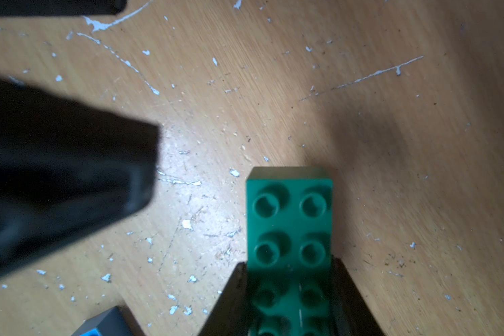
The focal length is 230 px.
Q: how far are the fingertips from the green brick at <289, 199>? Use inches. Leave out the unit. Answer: 1.4
